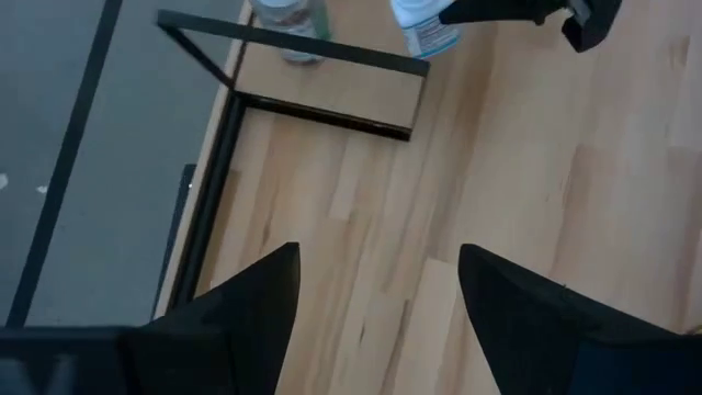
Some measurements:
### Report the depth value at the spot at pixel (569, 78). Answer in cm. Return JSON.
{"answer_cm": 40.1}

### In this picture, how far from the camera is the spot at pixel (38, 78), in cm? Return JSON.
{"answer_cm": 139.9}

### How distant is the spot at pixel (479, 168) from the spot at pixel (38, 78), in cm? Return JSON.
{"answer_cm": 177.3}

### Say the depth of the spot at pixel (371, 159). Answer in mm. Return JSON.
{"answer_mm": 413}

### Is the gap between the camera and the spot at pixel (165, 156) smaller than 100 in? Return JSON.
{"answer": true}

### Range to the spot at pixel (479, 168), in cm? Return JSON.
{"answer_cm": 40.2}

